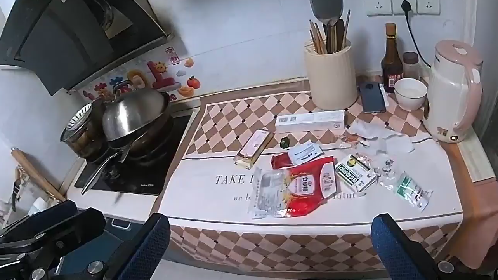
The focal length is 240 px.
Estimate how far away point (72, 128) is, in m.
0.822
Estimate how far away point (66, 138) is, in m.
0.804
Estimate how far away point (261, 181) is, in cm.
64.0
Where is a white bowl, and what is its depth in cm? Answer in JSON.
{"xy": [411, 92], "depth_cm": 63.8}
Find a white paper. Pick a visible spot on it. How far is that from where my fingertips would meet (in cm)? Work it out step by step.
Where the fingertips would meet: pixel (272, 213), depth ≈ 12.9 cm
White paper: pixel (307, 151), depth ≈ 66.5 cm
Forward = object depth − fingertip depth = 66.5 − 12.9 = 53.6 cm
Right of the fingertips ≈ 10.3 cm
Down from the fingertips ≈ -2.3 cm
Distance = √(forward² + right² + down²) = √(53.6² + 10.3² + (-2.3)²) = 54.6 cm
